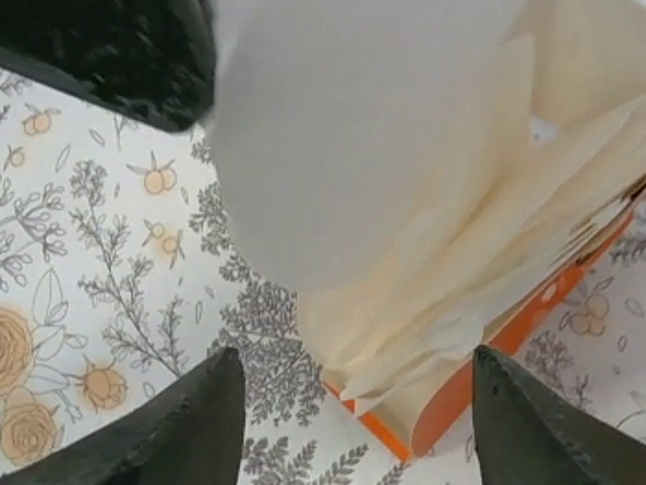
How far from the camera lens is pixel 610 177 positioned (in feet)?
0.593

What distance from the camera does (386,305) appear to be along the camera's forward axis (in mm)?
221

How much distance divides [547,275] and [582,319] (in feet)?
0.391

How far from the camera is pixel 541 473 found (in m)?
0.091

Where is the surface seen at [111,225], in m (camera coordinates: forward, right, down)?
(0.329, -0.094, -0.007)

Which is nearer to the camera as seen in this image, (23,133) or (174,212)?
(174,212)

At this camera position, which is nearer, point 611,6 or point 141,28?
point 141,28

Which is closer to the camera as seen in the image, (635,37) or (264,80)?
(264,80)

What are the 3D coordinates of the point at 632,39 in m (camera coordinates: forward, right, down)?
(0.184, 0.080, -0.052)

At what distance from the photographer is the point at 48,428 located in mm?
314

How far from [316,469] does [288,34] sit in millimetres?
226

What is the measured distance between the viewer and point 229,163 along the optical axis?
110mm

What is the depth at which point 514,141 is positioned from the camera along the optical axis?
214 mm

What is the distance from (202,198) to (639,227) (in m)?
0.186

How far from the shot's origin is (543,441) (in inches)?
3.58

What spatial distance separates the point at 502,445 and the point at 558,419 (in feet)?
0.062

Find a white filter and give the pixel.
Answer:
(355, 28)

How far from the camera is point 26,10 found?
87 millimetres
